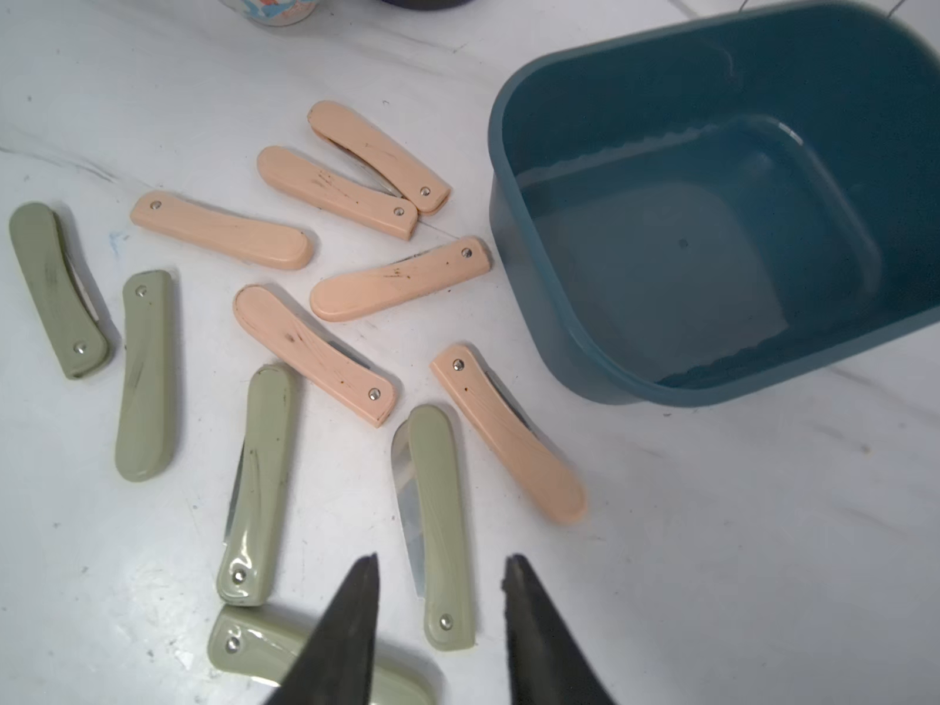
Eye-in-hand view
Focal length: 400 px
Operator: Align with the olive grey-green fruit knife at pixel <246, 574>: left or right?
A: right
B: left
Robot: B
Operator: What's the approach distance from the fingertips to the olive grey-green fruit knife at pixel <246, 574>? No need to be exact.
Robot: 2 inches
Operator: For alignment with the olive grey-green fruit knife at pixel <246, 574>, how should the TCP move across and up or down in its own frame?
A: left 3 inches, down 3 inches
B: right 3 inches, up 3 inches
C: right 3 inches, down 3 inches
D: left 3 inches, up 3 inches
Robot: A
